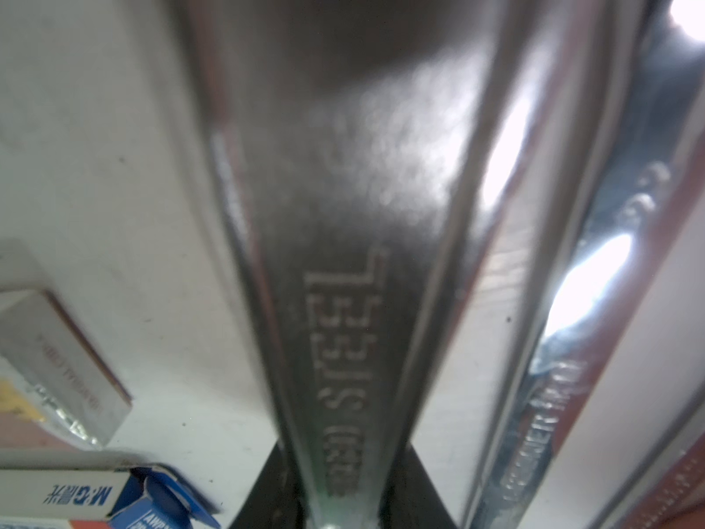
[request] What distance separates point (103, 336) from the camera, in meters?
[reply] The range from the camera to point (103, 336) is 0.079m.
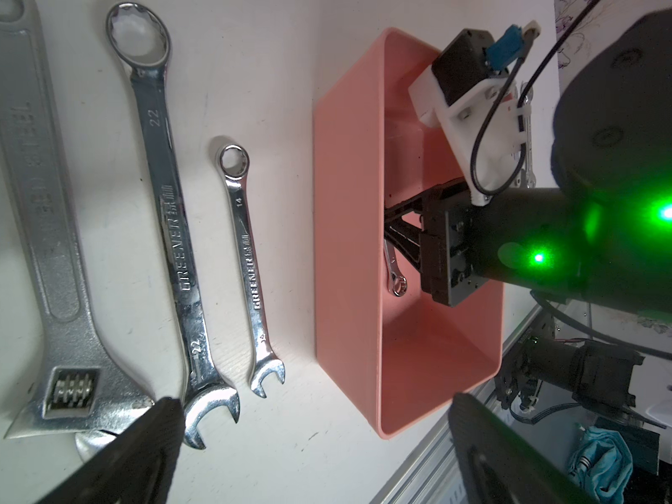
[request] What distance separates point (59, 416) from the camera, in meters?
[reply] The range from the camera to point (59, 416) is 0.137m.
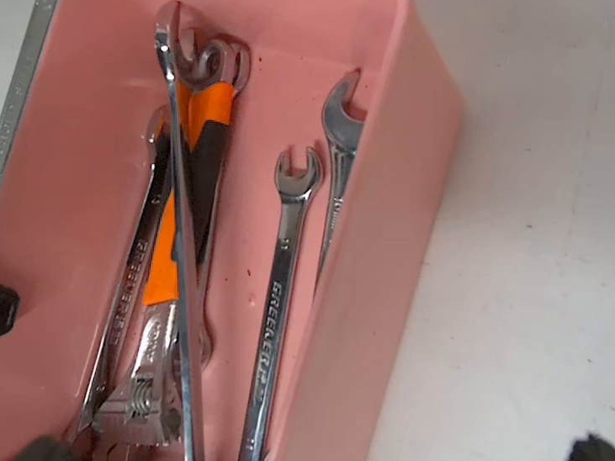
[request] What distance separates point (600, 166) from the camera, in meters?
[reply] The range from the camera to point (600, 166) is 0.196m.
